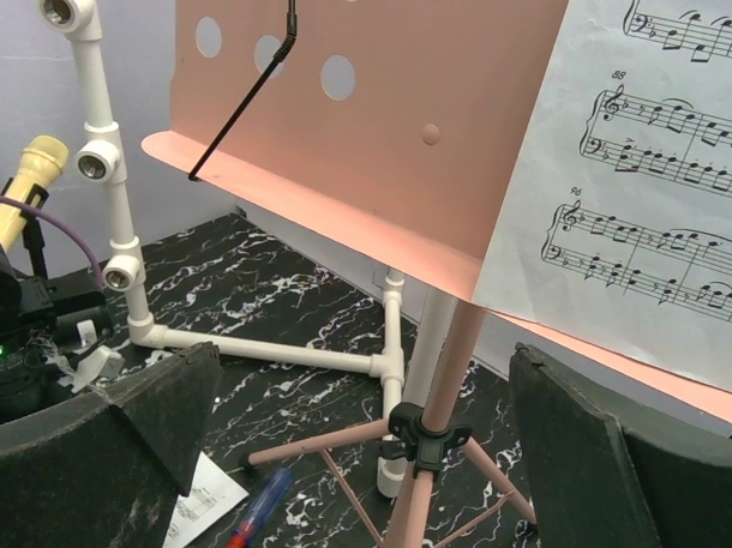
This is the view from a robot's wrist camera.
For the paper @ (691, 245), what's the left/right correction for the gripper?
A. right: 11.4 centimetres
B. left: 11.4 centimetres
=> A.
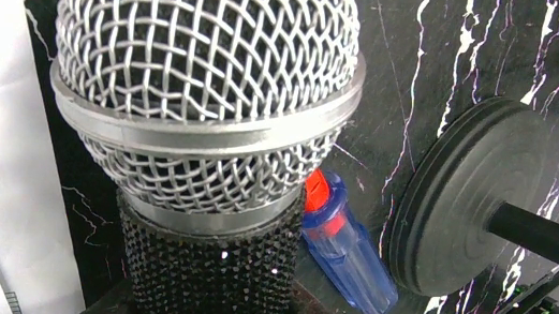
For the black round-based mic pole @ (462, 214), what's the left/right correction for the gripper?
A. left: 12.0 centimetres
B. right: 12.0 centimetres
=> B.
